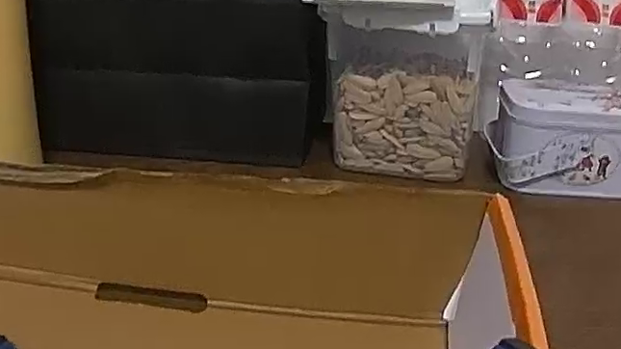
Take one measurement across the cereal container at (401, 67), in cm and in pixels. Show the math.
True span ≈ 10.1 cm
Opposite edges: (333, 95), (477, 81)
Span in pixels = √((477 - 333)² + (95 - 81)²) = 145 px
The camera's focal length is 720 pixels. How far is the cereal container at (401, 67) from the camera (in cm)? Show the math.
Depth = focal length · true span / span in pixels = 720 · 10.1 / 145 = 50.2 cm
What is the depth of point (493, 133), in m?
0.508
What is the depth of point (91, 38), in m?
0.534
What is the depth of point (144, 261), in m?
0.355
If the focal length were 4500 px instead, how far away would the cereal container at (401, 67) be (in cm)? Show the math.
Depth = focal length · true span / span in pixels = 4500 · 10.1 / 145 = 313.4 cm
